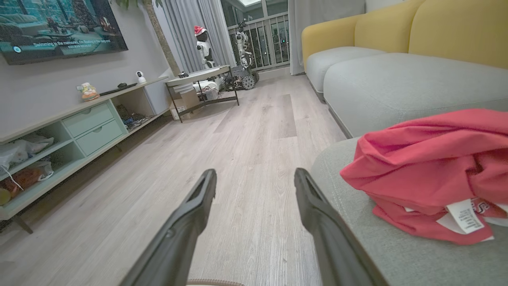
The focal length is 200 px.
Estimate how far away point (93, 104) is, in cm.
145.3
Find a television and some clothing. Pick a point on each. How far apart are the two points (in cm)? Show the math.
Television: at (52, 29), depth ≈ 148.3 cm
Clothing: at (429, 164), depth ≈ 22.6 cm
Offset in the image plane ≈ 202.4 cm
Depth offset = 148.3 - 22.6 = 125.7 cm
Straight-line distance = √(offset in the image plane² + depth offset²) = √(202.4² + 125.7²) = 238.3 cm
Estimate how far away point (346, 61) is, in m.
1.427
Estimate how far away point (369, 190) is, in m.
0.268
